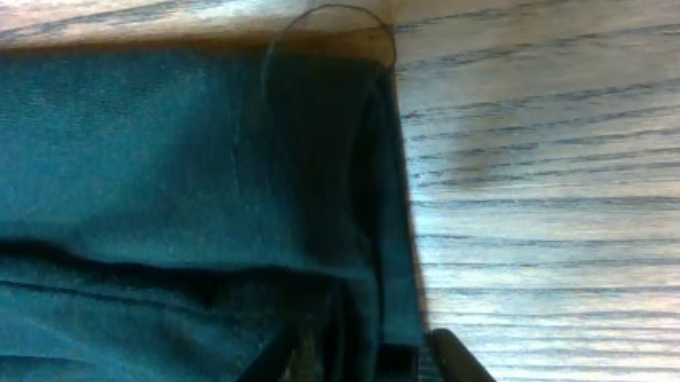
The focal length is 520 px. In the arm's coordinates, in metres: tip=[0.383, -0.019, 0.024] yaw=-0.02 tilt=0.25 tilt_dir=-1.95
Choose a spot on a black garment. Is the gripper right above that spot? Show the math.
Black garment: pixel (124, 215)
Spot straight below the gripper: (374, 250)
Error right in the picture ≈ -0.057 m
Error up in the picture ≈ 0.005 m
Picture right, in the arm's axes = (cos(yaw), sin(yaw)) = (cos(-0.02), sin(-0.02)) = (1.000, -0.020)
Picture up, in the arm's axes = (-sin(yaw), cos(yaw)) = (0.020, 1.000)
Move = error right × picture right + error up × picture up = -0.057 × (1.000, -0.020) + 0.005 × (0.020, 1.000) = (-0.057, 0.006) m
New position = tip + move = (0.383, -0.019) + (-0.057, 0.006) = (0.326, -0.013) m
Length of the move = √((-0.057)² + 0.006²) = 0.057 m
Lined up (within 0.02 m)? 0.057 ≥ 0.02, so no
